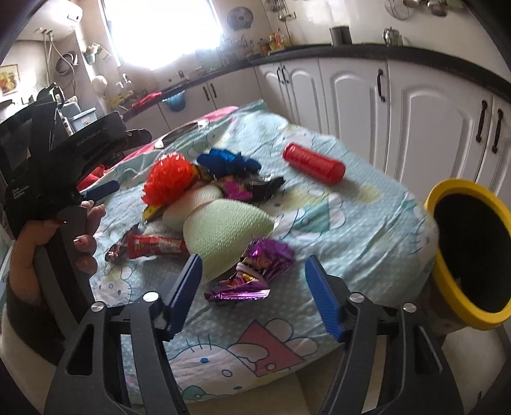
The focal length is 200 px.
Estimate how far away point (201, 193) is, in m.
0.221
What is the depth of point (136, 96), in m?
1.381
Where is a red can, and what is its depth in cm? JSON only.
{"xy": [315, 163], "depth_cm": 23.2}
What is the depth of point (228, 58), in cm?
153.4
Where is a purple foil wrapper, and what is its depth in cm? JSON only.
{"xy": [255, 271], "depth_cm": 14.8}
